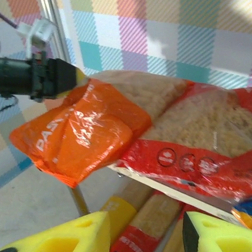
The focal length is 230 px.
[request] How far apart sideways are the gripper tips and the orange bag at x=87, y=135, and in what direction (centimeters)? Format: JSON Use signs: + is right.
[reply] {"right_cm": -7.0}
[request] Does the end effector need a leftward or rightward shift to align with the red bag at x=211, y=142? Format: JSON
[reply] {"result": "right"}
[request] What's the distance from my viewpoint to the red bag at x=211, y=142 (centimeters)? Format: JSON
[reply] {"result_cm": 25.6}
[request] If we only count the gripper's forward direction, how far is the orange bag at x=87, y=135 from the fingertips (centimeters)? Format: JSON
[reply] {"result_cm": 18.1}
